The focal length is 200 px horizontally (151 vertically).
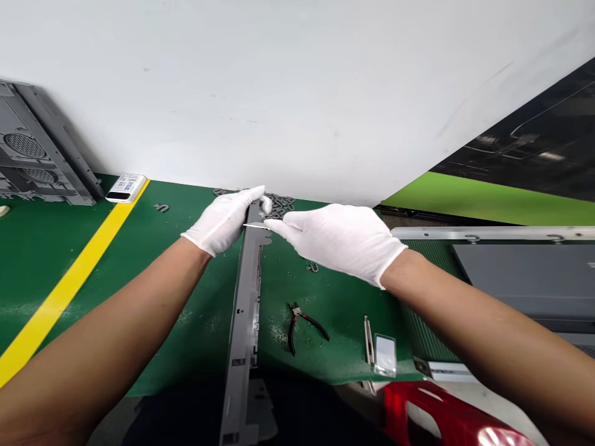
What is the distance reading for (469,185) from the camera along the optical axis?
0.947 m

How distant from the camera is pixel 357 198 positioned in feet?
2.695

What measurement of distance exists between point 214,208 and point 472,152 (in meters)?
1.443

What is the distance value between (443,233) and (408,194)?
52.4 cm

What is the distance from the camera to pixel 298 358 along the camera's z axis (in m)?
0.482

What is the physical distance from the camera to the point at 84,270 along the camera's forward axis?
481mm

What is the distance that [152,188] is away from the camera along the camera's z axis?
651mm

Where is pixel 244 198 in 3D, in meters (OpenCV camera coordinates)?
(-0.073, -0.044, 0.263)

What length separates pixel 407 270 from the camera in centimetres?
17.8

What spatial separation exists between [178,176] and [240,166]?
228mm

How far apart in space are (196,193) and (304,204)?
0.431m

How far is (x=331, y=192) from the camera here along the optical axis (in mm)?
786

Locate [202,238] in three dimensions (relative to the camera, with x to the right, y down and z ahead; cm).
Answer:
(-11.9, 2.6, 23.8)

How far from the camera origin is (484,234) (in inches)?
24.92

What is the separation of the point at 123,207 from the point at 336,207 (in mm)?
700

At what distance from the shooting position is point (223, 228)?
24.6 cm

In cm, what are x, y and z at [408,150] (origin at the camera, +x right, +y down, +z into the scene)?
(31.1, -27.0, 57.7)
